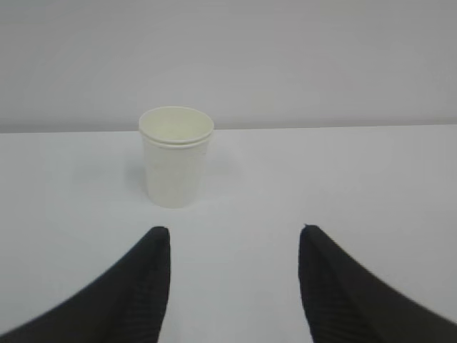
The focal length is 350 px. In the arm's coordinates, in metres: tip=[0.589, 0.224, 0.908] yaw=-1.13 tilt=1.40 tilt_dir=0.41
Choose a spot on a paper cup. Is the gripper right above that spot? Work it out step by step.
Paper cup: pixel (176, 156)
Spot straight below the gripper: below the image
Gap right in the image ≈ -0.038 m
Gap up in the image ≈ 0.185 m
Image right, in the arm's axes = (cos(yaw), sin(yaw)) = (cos(-1.13), sin(-1.13)) = (0.427, -0.904)
Image up, in the arm's axes = (-sin(yaw), cos(yaw)) = (0.904, 0.427)
Move = gap right · image right + gap up · image up = -0.038 · (0.427, -0.904) + 0.185 · (0.904, 0.427) = (0.151, 0.113) m
Target = tip + move = (0.589, 0.224) + (0.151, 0.113) = (0.740, 0.337) m
Length of the move = √(0.151² + 0.113²) = 0.189 m
Lined up (within 0.02 m)? 0.189 ≥ 0.02, so no
